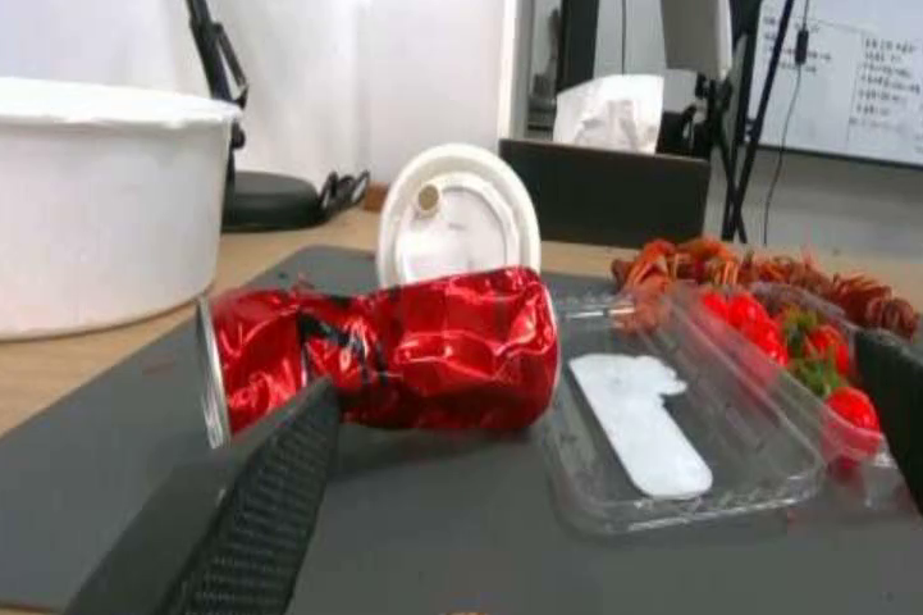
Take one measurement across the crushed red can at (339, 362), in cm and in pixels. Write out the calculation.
Actual span ≈ 12.8 cm
Edges: (205, 373), (557, 345)
Span in the image = √((557 - 205)² + (373 - 345)²) = 353 px
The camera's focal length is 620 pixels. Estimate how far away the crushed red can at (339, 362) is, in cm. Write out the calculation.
Depth = focal length × actual span / span in the image = 620 × 12.8 / 353 = 22.5 cm
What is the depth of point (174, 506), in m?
0.076
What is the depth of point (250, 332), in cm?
20.7
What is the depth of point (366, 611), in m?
0.175
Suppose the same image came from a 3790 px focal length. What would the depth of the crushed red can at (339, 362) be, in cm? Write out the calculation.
Depth = focal length × actual span / span in the image = 3790 × 12.8 / 353 = 137.4 cm
